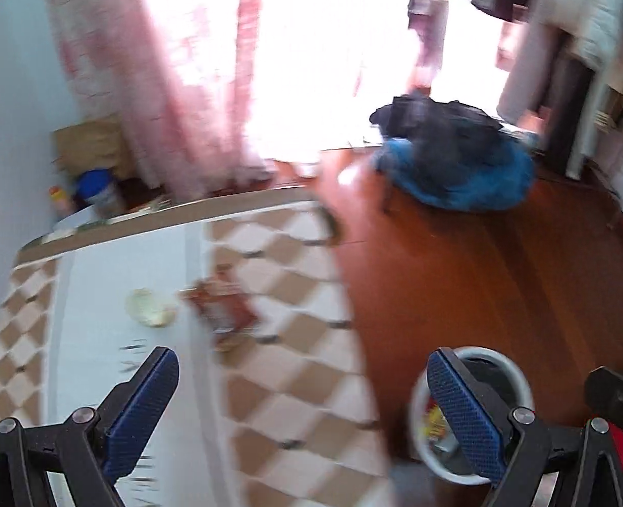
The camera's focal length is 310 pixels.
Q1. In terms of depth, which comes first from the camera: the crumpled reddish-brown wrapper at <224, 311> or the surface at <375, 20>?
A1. the crumpled reddish-brown wrapper at <224, 311>

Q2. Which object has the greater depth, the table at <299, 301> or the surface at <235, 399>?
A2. the table at <299, 301>

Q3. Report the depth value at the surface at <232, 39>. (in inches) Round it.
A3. about 27 in

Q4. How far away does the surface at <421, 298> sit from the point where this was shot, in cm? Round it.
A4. about 85 cm

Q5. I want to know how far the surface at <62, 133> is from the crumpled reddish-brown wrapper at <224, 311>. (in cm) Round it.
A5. about 104 cm

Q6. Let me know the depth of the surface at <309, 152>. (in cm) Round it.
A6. about 109 cm

